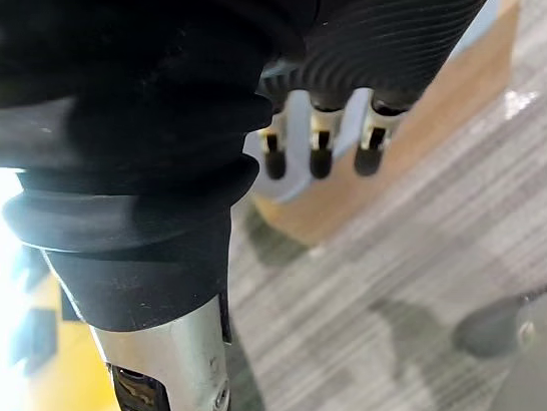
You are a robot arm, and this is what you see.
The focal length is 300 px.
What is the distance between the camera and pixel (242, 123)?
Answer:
6.3 cm
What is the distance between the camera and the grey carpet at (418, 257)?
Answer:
54.6 cm
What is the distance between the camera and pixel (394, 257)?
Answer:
56.7 cm
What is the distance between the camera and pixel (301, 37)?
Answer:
6.6 cm
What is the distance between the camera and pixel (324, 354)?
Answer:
57.8 cm
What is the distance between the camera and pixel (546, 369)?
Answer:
21.6 cm
